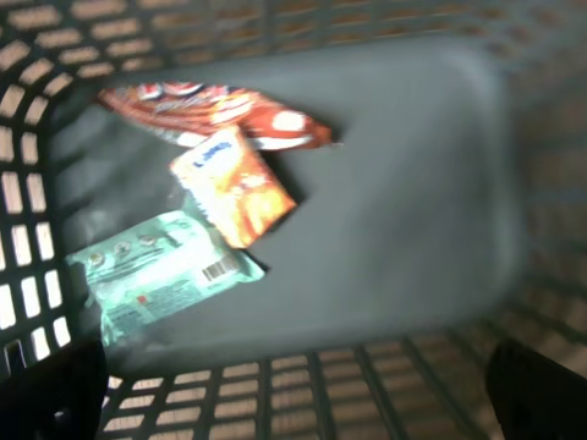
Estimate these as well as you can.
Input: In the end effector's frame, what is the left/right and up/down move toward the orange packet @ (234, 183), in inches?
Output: left by 1.6 in, down by 0.9 in
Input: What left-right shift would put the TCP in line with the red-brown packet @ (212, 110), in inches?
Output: left by 2.4 in
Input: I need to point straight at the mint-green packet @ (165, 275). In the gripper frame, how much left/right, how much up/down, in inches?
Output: left by 3.6 in, down by 3.4 in
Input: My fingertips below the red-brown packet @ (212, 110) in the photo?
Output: yes
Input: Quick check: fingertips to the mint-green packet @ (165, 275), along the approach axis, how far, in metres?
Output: 0.164 m
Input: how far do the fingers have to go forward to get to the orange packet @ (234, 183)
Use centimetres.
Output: 17.8 cm
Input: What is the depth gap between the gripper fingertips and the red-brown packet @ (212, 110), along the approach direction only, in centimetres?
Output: 23.1 cm
